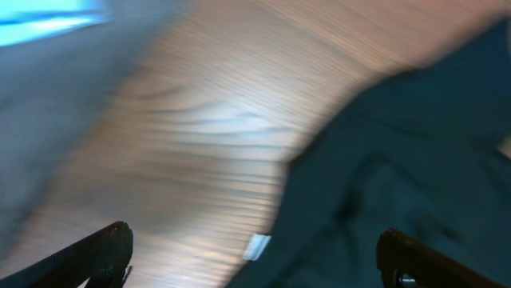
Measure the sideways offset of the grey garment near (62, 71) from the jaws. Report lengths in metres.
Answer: left: 0.140 metres
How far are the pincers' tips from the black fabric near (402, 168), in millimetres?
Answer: around 247 millimetres
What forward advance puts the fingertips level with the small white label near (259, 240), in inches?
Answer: around 4.3 inches
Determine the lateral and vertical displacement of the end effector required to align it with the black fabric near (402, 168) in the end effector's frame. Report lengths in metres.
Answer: right: 0.160 metres, down: 0.076 metres
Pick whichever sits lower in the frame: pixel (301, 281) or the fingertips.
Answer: pixel (301, 281)
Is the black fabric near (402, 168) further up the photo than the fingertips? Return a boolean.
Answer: true
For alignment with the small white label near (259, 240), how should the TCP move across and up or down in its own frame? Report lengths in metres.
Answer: right: 0.003 metres, down: 0.115 metres
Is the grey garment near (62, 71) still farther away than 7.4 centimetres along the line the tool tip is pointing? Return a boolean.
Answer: true
